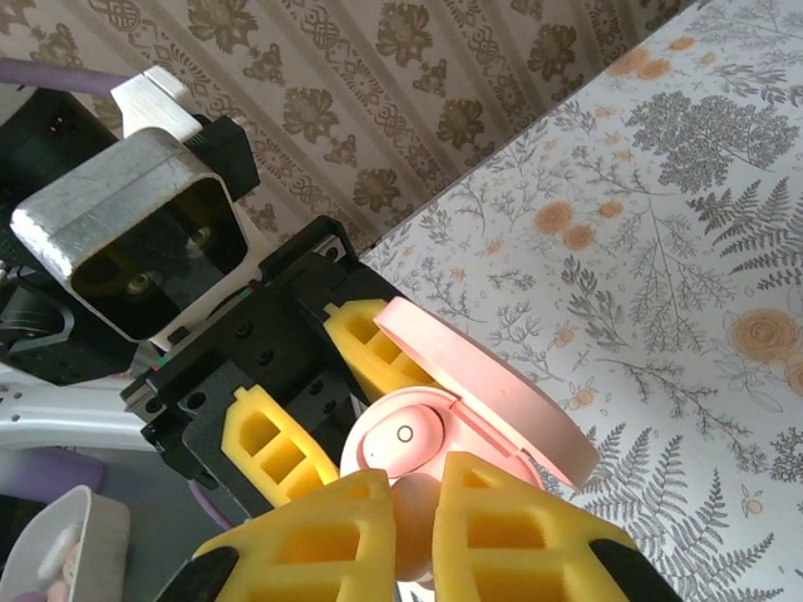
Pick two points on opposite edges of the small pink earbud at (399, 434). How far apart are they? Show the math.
True span ≈ 1.6 cm
Endpoints: (387, 416), (420, 465)
Span in pixels = √((420 - 387)² + (465 - 416)²) = 59 px
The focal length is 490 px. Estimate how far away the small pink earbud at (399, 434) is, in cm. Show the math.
Distance = focal length · true span / span in pixels = 490 · 1.6 / 59 = 13.3 cm
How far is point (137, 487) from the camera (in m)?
0.654
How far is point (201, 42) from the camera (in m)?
0.501
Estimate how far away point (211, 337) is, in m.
0.161
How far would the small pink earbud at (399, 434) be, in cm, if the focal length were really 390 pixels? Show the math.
Distance = focal length · true span / span in pixels = 390 · 1.6 / 59 = 10.6 cm
